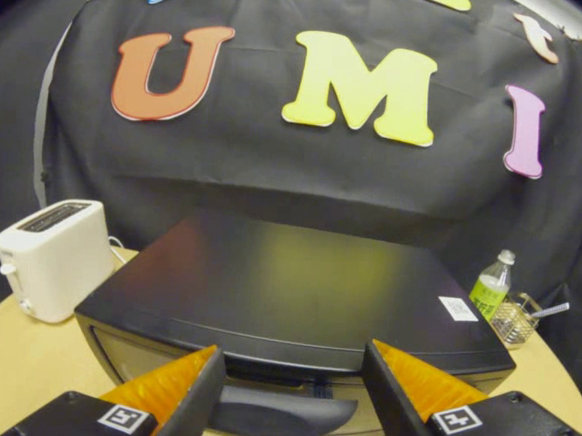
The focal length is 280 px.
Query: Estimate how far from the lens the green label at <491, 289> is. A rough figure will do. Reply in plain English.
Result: 33 centimeters.
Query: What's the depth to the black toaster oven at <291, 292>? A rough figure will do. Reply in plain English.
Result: Somewhere near 19 centimeters.
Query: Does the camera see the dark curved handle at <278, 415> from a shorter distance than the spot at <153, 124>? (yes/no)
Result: yes
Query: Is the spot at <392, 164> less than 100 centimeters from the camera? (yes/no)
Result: yes
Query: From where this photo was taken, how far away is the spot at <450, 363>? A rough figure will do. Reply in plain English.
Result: Depth: 13 centimeters.
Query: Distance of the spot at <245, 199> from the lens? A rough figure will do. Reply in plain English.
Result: It's roughly 59 centimeters from the lens.
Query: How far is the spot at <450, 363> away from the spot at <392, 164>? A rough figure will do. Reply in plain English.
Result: Close to 53 centimeters.
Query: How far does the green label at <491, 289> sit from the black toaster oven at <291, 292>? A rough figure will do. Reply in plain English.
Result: ~35 centimeters
